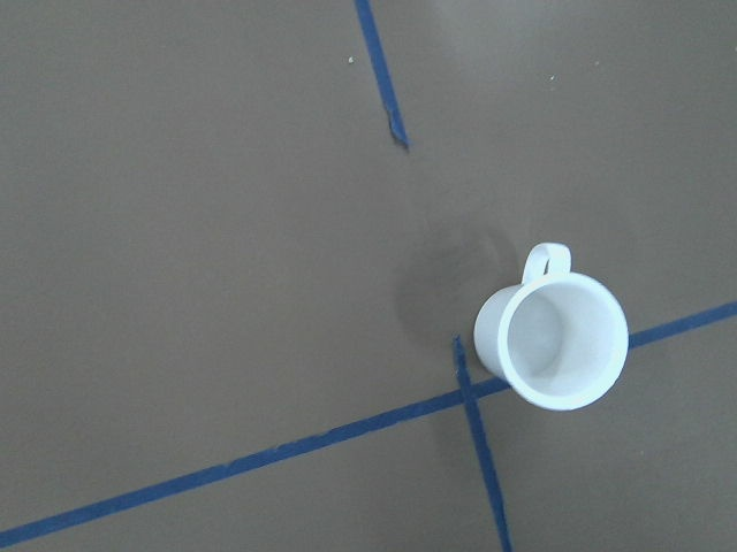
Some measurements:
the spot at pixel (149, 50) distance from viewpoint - 36 centimetres
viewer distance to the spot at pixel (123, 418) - 35 centimetres
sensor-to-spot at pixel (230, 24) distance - 37 centimetres
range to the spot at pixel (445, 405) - 37 centimetres
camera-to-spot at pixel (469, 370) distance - 37 centimetres
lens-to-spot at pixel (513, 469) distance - 37 centimetres
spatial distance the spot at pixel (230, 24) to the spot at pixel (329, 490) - 33 centimetres
